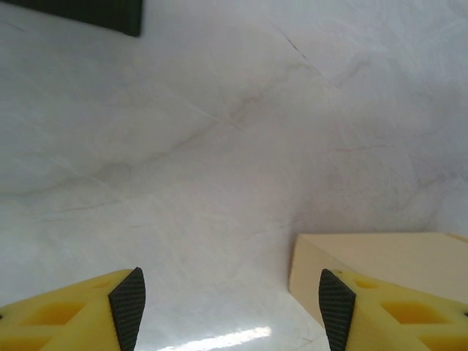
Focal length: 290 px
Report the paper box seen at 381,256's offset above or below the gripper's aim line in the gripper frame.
Down by 0.040 m.
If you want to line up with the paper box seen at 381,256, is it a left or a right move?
Right.
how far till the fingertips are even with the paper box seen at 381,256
0.059 m.
